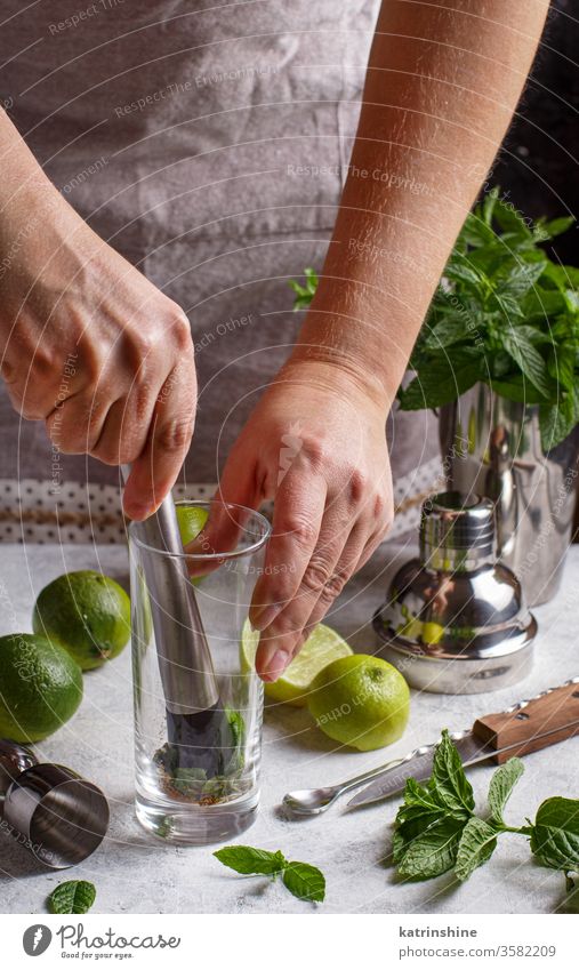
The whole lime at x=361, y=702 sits 0.732 m from the camera.
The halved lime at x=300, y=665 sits 0.774 m from the camera.
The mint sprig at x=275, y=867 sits 0.662 m from the camera.
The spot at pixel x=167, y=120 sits 0.866 m from the camera.
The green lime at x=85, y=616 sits 0.786 m from the camera.
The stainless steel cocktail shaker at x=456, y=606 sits 0.794 m from the camera.
